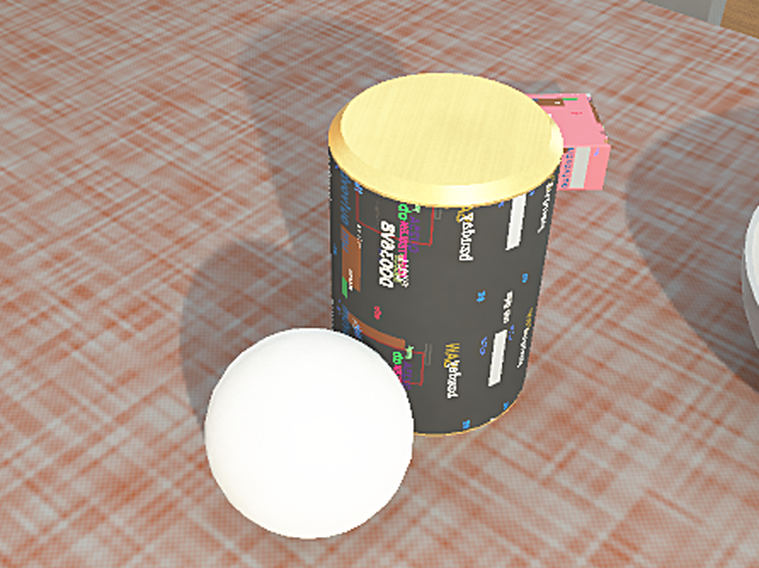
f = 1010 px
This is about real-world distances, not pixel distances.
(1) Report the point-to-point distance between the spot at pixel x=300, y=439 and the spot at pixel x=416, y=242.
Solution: 68 mm.
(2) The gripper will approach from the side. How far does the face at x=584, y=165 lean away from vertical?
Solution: 0°.
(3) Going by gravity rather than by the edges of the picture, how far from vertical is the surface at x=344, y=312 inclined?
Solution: 0°.
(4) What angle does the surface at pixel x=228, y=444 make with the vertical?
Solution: 27°.
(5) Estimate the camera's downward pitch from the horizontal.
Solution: 41°.
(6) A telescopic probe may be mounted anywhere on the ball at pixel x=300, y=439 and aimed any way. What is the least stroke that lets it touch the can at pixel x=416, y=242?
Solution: 4 mm.
